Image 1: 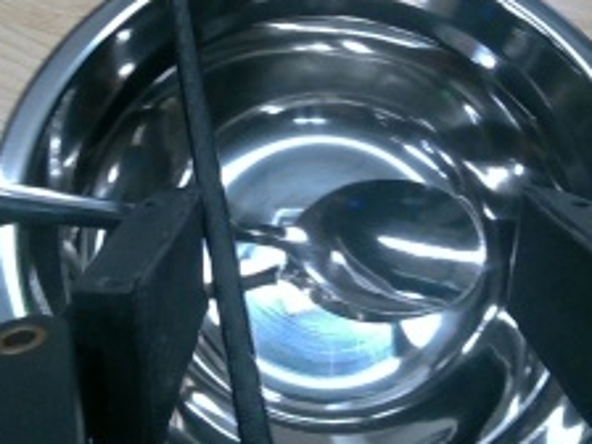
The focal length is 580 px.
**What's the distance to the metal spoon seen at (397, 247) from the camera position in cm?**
14.6 cm

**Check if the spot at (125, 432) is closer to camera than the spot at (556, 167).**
yes

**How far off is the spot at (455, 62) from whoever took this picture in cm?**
14.6 cm

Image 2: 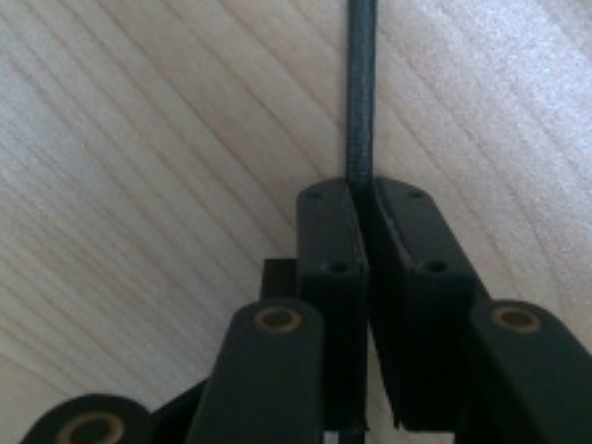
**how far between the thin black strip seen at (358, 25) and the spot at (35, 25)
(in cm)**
5.9 cm

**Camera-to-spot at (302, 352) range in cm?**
6.4 cm

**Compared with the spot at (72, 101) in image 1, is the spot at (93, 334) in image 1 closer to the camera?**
yes

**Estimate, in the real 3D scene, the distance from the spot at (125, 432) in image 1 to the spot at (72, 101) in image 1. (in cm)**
7.6 cm

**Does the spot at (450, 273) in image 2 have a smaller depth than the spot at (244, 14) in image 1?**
yes

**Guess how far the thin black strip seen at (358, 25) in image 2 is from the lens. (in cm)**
9.9 cm

